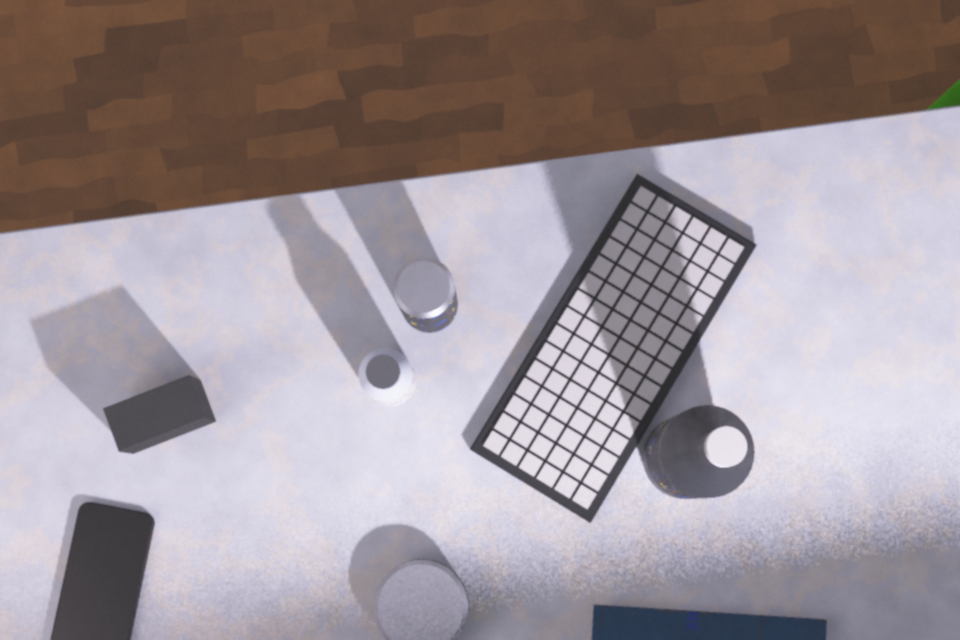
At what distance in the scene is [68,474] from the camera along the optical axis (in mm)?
1592

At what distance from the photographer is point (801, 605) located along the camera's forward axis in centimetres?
157.2

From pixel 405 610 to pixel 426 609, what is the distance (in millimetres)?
19

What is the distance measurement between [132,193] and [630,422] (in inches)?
47.04

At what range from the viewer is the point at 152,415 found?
5.028 ft

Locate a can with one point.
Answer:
[426, 294]

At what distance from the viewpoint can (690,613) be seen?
5.126ft

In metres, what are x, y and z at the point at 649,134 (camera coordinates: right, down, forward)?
(0.250, -0.274, 2.539)

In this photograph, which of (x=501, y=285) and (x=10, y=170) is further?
(x=10, y=170)

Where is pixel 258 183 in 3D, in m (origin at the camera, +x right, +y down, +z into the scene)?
(-0.327, -0.201, 2.536)

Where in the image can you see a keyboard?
[613,348]

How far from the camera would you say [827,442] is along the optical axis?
1.588 metres

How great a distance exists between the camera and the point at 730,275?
1.592 meters

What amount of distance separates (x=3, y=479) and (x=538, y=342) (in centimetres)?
51.1

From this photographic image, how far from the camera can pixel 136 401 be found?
5.033 ft

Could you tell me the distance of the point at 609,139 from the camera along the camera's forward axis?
2.538 metres

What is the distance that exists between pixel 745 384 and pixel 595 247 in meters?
0.188

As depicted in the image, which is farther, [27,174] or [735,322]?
[27,174]
